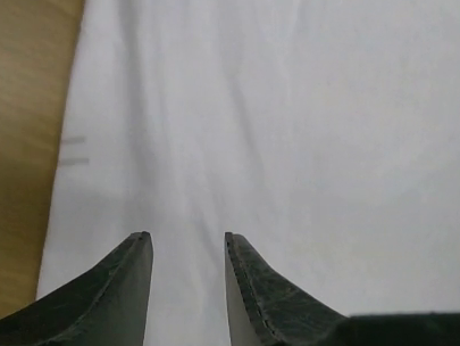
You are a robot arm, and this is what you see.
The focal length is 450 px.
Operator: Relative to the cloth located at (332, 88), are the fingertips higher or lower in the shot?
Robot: lower
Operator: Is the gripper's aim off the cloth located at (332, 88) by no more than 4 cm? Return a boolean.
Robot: false
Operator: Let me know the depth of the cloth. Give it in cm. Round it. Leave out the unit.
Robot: 24
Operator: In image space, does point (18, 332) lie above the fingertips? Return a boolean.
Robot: false
